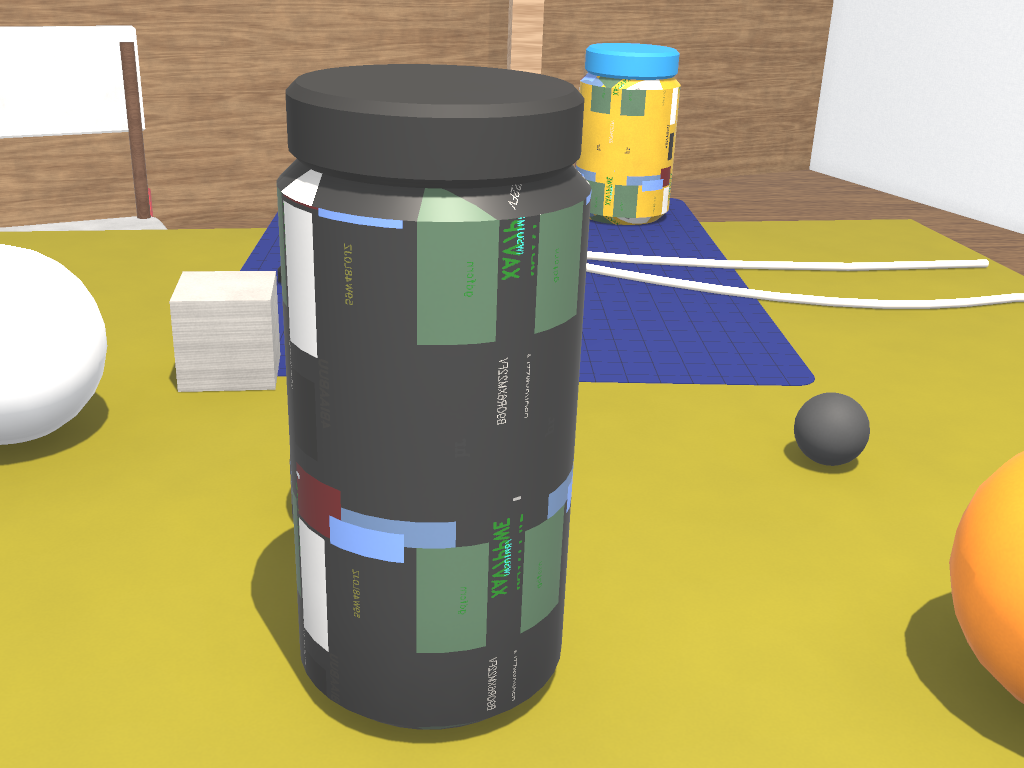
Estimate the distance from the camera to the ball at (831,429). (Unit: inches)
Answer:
14.3
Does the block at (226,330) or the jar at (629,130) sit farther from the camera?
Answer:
jar
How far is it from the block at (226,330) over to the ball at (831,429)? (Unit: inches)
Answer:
8.7
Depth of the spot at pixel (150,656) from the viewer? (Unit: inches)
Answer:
10.6
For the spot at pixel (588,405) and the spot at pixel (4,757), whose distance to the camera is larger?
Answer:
spot at pixel (588,405)
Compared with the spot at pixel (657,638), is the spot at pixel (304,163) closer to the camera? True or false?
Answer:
True.
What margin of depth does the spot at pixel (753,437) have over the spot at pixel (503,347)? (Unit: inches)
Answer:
7.4
